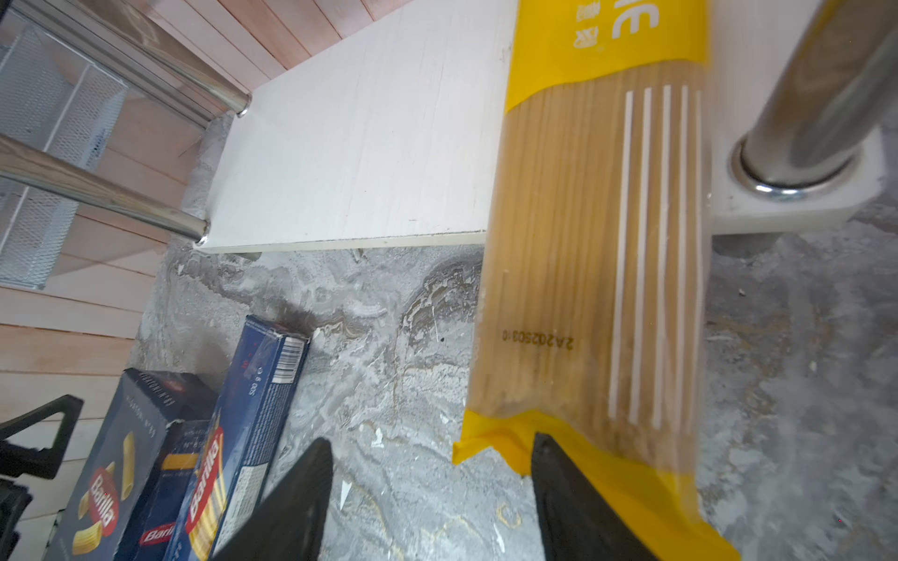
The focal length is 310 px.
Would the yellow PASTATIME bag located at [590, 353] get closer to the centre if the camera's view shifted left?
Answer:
no
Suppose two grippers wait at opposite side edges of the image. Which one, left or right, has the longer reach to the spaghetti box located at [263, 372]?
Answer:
right
